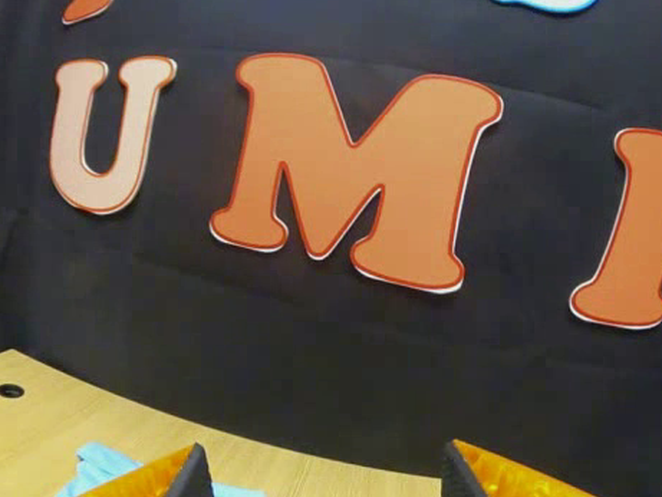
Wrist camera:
Operator: What's the depth of point (409, 92) in this frame?
Robot: 552 mm
Operator: What's the depth of point (376, 29) in this frame?
Robot: 557 mm
Operator: What's the depth of point (127, 394) in this frame?
Robot: 723 mm
Operator: What's the depth of point (621, 412) in this frame?
Robot: 542 mm
Operator: What's the depth of point (129, 233) in this frame?
Robot: 667 mm
Operator: What's the depth of point (618, 247) in this frame?
Robot: 514 mm
Operator: i need the depth for point (206, 144)
Robot: 618 mm
Operator: Estimate the distance that separates point (409, 92) and point (127, 394).
Robot: 716 mm
